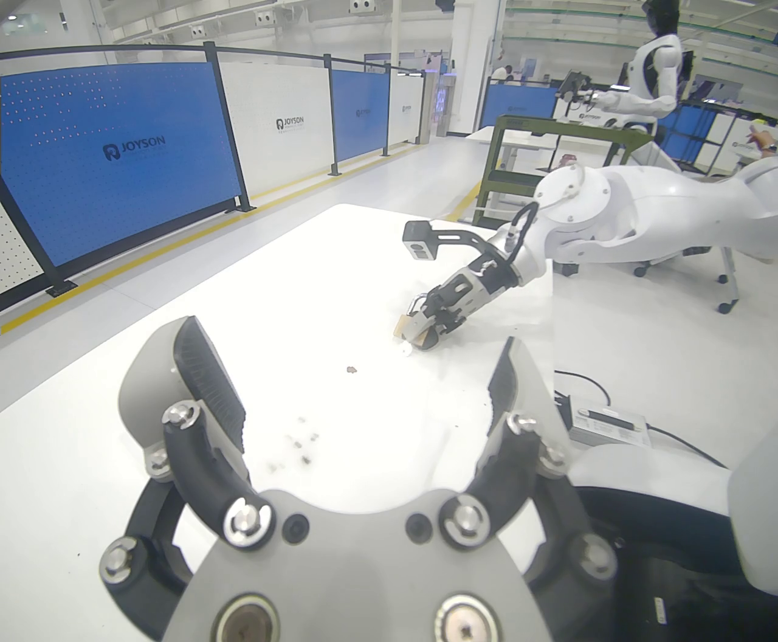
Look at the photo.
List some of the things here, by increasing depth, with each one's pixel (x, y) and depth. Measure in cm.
- white table: [340, 417], 32.1 cm
- grey power supply box: [594, 424], 90.1 cm
- blue partition panel: [93, 158], 148.6 cm
- white partition panel: [578, 113], 175.7 cm
- white table: [513, 141], 181.4 cm
- white table: [513, 140], 183.3 cm
- white partition panel: [281, 115], 252.7 cm
- blue partition panel: [360, 99], 340.5 cm
- white partition panel: [405, 98], 413.6 cm
- blue partition panel: [501, 100], 430.7 cm

